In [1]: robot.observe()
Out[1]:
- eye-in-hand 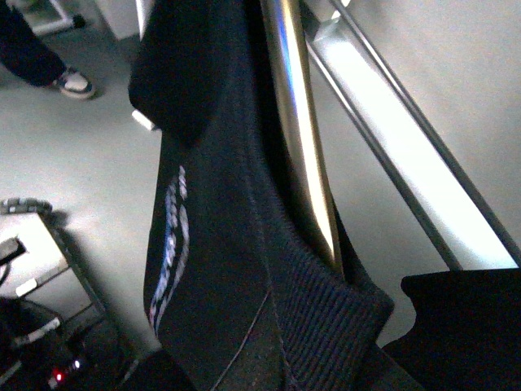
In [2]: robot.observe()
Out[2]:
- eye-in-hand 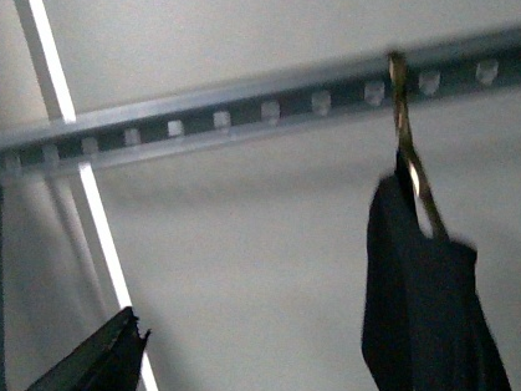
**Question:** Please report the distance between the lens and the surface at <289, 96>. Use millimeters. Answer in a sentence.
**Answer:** I'd estimate 483 mm.

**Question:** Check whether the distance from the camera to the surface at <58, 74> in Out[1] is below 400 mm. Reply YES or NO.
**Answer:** NO

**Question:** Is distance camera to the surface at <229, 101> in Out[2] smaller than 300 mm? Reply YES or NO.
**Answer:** NO

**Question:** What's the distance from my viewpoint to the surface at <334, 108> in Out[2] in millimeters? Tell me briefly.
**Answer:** Approximately 488 mm.

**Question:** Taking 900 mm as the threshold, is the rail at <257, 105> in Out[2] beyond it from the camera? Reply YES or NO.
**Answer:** NO

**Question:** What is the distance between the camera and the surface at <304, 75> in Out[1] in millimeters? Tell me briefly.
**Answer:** About 88 mm.

